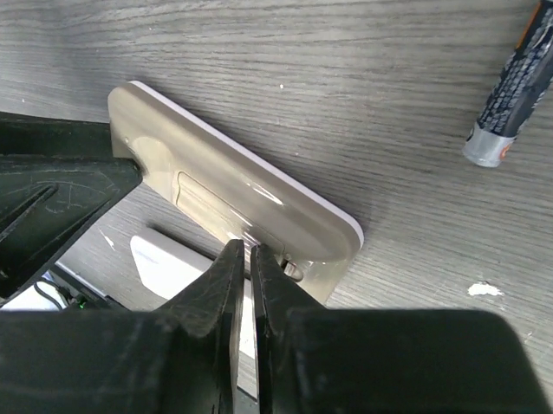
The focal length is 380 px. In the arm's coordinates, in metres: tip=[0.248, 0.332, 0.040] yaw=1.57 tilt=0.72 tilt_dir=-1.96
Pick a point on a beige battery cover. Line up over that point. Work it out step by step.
Beige battery cover: at (240, 197)
Going straight down, the gripper lands at: (285, 217)
Error right in the picture ≈ -0.007 m
Error up in the picture ≈ 0.018 m
Picture right, in the arm's axes = (cos(yaw), sin(yaw)) = (cos(1.57), sin(1.57)) = (0.001, 1.000)
Picture up, in the arm's axes = (-sin(yaw), cos(yaw)) = (-1.000, 0.001)
Move = error right · picture right + error up · picture up = -0.007 · (0.001, 1.000) + 0.018 · (-1.000, 0.001) = (-0.018, -0.007) m
New position = tip + move = (0.248, 0.332) + (-0.018, -0.007) = (0.230, 0.325) m
Distance to move = √((-0.018)² + (-0.007)²) = 0.019 m
Lined up before the move (within 0.02 m)? 0.019 < 0.02, so yes
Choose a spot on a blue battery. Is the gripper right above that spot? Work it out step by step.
Blue battery: at (536, 54)
Going straight down, the gripper lands at: (285, 217)
Error right in the picture ≈ 0.067 m
Error up in the picture ≈ 0.082 m
Picture right, in the arm's axes = (cos(yaw), sin(yaw)) = (cos(1.57), sin(1.57)) = (0.001, 1.000)
Picture up, in the arm's axes = (-sin(yaw), cos(yaw)) = (-1.000, 0.001)
Move = error right · picture right + error up · picture up = 0.067 · (0.001, 1.000) + 0.082 · (-1.000, 0.001) = (-0.082, 0.067) m
New position = tip + move = (0.248, 0.332) + (-0.082, 0.067) = (0.166, 0.399) m
Distance to move = √((-0.082)² + 0.067²) = 0.106 m
Lined up (within 0.02 m)? 0.106 ≥ 0.02, so no
